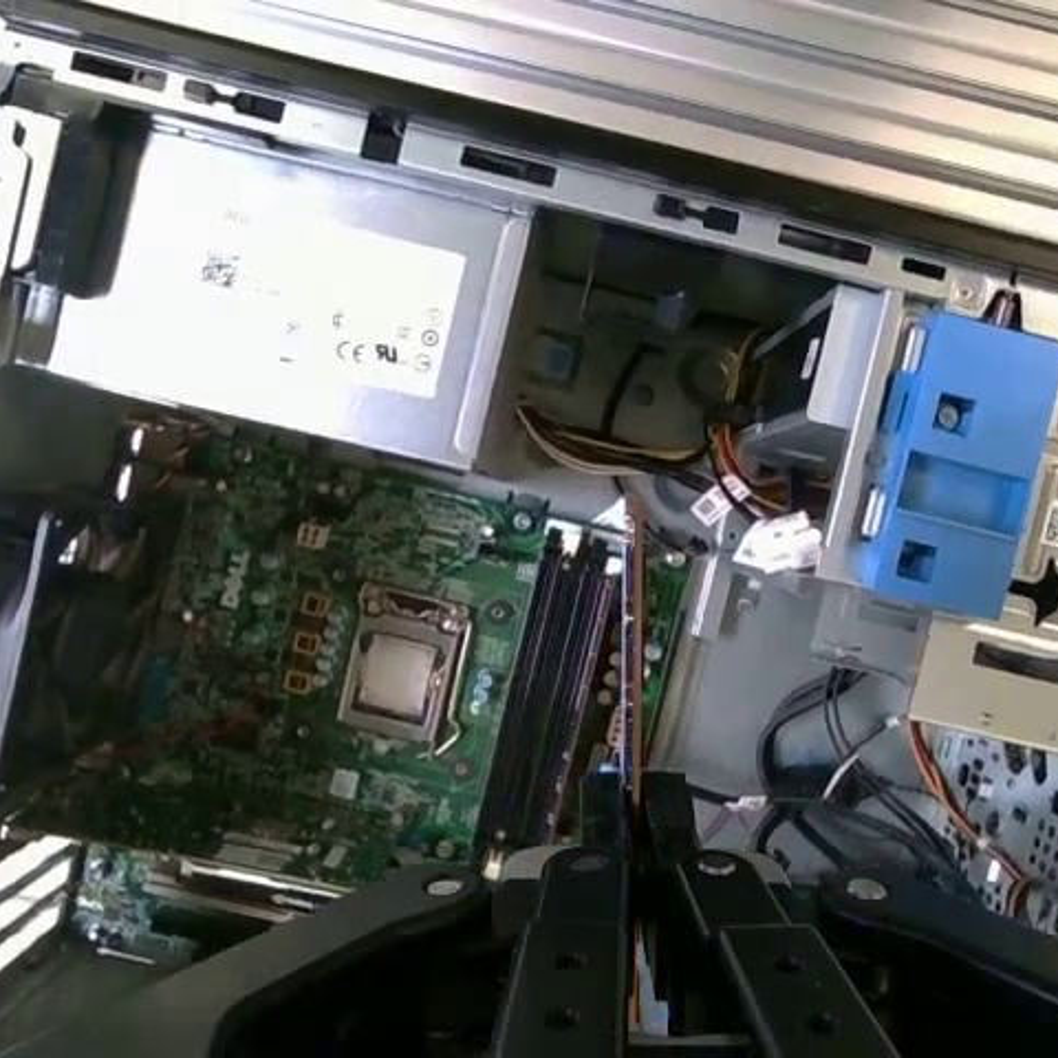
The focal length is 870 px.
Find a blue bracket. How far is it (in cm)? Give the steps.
Pixel: (966, 417)
Endpoints: (920, 602), (990, 324)
Size in the image = sqrt((990 - 920)^2 + (602 - 324)^2) = 287 px
Physical size: about 8.1 cm
Distance from the camera = focal length * physical size / size in the image = 870 * 8.1 / 287 = 24.6 cm
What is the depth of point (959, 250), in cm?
24.2
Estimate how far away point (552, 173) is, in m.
0.244
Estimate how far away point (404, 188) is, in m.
0.252
